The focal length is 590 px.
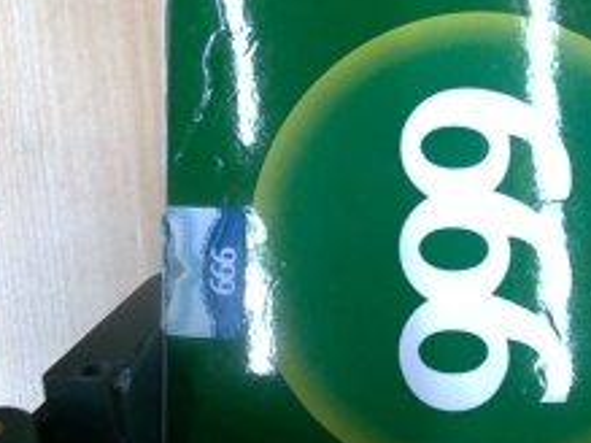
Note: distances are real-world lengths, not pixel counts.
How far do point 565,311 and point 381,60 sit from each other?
0.127 feet

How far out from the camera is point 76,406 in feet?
0.226

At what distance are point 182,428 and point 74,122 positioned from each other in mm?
176

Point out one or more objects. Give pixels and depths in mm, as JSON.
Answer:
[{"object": "glossy green box", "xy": [468, 260], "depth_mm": 70}]

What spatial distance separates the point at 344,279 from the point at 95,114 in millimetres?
179

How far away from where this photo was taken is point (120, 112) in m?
0.229

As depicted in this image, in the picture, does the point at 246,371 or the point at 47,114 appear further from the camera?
the point at 47,114

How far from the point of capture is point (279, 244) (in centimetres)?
7.5

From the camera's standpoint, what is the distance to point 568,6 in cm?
7.0

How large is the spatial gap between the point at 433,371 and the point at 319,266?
0.019 meters

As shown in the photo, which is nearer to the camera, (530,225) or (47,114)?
(530,225)

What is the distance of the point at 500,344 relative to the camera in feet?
0.228

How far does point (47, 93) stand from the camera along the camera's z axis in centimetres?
23.1

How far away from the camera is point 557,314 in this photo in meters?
0.068

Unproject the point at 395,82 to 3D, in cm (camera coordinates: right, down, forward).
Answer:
(1.3, -1.7, 7.3)

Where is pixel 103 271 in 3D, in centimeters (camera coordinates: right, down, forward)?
(-6.7, 1.8, 22.4)

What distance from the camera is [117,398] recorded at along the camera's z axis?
68mm
